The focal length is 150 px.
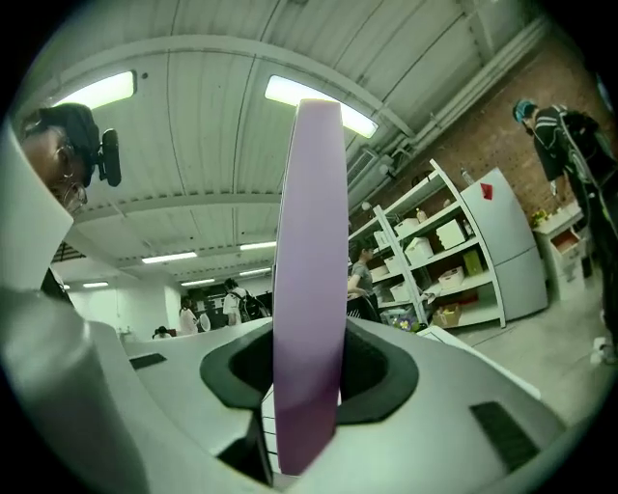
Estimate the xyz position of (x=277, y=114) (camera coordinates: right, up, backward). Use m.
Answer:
(-0.357, 1.430, -1.239)

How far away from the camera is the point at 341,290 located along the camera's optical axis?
0.077m

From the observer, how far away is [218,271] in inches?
188.66

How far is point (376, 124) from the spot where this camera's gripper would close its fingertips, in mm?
1955

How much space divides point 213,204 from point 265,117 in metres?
1.399

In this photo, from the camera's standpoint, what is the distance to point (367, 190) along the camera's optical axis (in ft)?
8.675

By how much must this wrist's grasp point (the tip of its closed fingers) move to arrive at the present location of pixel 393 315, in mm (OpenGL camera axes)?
(1242, -981, -1763)

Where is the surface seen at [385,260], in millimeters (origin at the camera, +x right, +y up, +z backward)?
(1138, -232, -2045)

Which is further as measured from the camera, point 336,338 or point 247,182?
point 247,182

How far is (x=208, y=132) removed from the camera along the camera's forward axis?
3.740 ft

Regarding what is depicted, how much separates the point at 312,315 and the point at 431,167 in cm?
283.5

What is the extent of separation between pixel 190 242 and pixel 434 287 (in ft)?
15.249

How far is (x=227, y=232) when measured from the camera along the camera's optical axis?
3.040 meters

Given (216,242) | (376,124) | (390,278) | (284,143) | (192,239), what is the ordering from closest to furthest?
(376,124) → (284,143) → (390,278) → (192,239) → (216,242)

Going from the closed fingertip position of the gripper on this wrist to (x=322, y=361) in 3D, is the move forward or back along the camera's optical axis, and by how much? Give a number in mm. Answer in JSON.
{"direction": "back", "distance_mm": 32}

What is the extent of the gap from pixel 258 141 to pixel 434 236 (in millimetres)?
2801

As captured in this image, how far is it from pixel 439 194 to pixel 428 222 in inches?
30.57

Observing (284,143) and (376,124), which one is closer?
(376,124)

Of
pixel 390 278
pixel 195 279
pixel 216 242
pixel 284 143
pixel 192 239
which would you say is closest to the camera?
pixel 284 143

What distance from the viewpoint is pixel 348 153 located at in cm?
205.0

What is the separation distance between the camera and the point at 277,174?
6.838ft

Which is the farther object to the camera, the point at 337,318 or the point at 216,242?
the point at 216,242

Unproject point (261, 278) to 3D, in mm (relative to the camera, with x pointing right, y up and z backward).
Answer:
(-1956, -1302, -5527)

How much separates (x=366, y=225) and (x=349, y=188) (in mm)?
767

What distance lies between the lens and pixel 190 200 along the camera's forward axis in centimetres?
174.6

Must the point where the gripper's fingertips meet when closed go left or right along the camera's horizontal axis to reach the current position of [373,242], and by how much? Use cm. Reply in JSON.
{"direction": "right", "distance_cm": 107.2}

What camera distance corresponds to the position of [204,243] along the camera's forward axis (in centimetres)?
311.8
